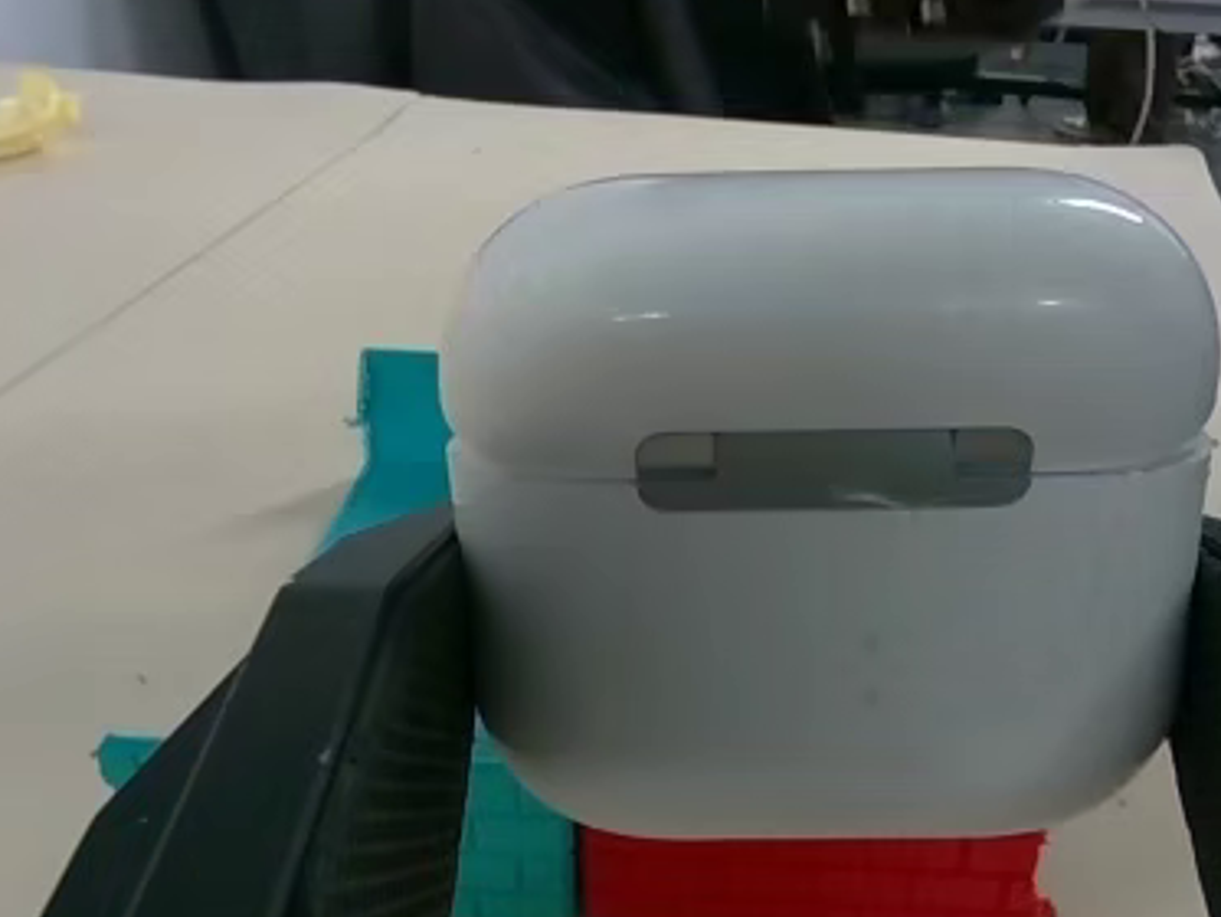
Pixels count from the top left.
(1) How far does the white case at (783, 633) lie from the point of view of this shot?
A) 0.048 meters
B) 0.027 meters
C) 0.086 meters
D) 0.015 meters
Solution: C
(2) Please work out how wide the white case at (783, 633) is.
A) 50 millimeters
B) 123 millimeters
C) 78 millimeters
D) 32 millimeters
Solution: A
